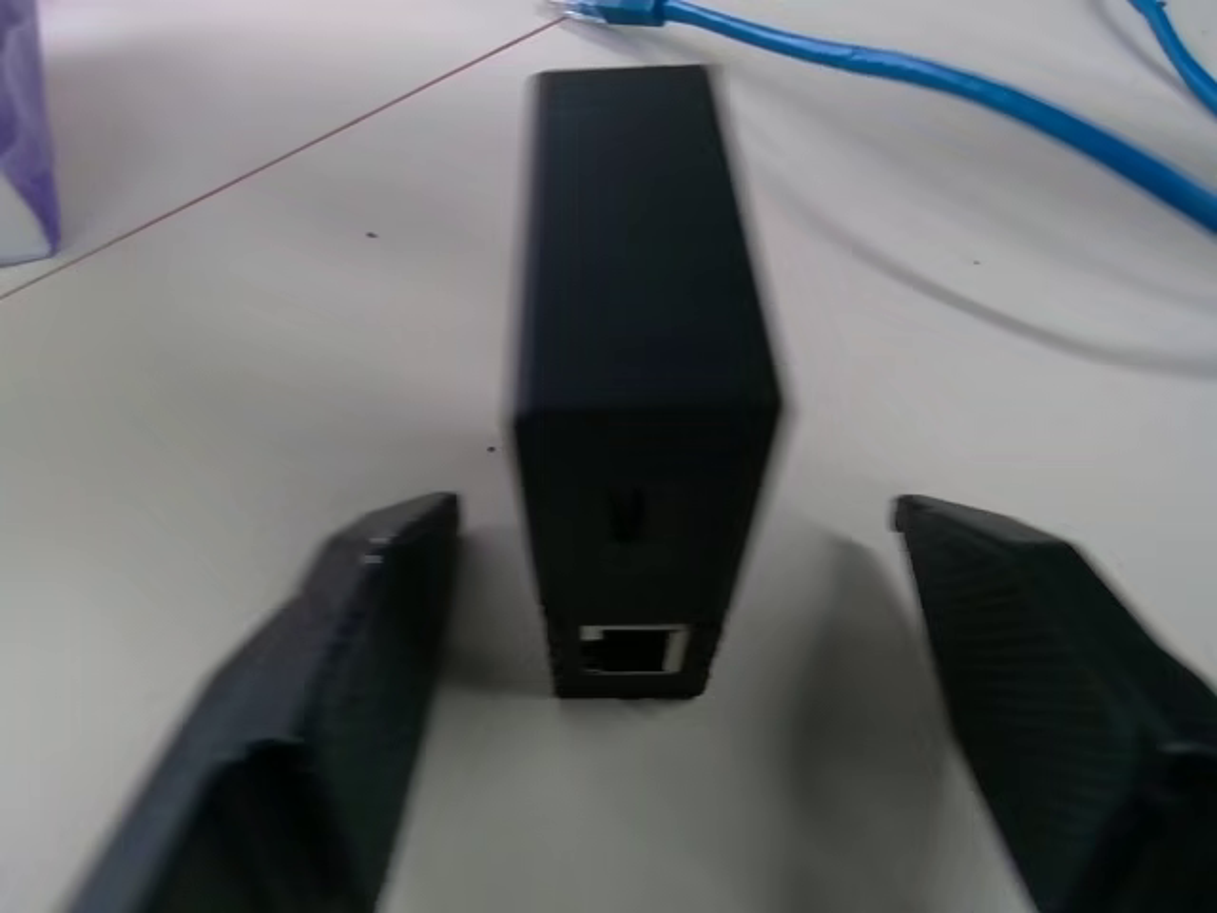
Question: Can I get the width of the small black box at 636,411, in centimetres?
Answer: 2.0 centimetres.

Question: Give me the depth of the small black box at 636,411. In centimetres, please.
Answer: 5.7 centimetres.

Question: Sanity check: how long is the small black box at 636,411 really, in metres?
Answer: 0.071 metres.

